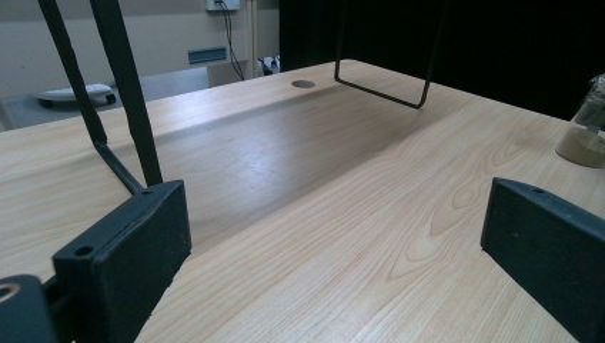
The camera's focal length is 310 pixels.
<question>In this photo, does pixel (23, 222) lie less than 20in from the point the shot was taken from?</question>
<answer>Yep.</answer>
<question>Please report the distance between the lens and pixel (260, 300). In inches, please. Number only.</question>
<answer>10.1</answer>
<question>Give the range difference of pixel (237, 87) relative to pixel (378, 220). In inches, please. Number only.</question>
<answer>14.1</answer>
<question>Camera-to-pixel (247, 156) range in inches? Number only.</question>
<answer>17.8</answer>
